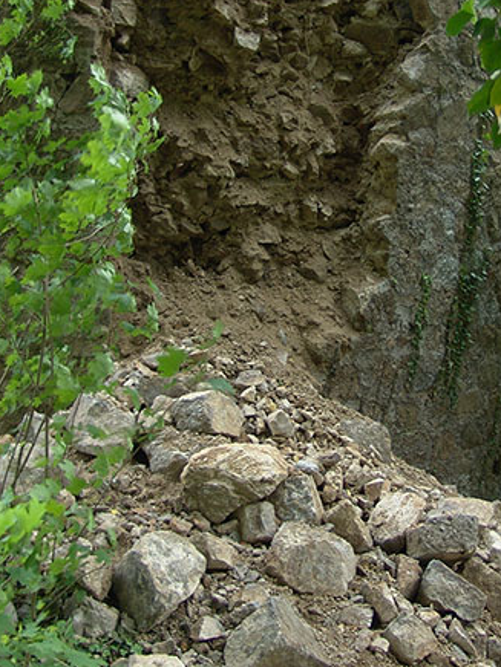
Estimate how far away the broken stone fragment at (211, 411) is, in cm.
388.3
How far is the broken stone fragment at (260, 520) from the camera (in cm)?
342.2
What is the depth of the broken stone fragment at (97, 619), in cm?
285.5
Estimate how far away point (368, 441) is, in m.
4.57
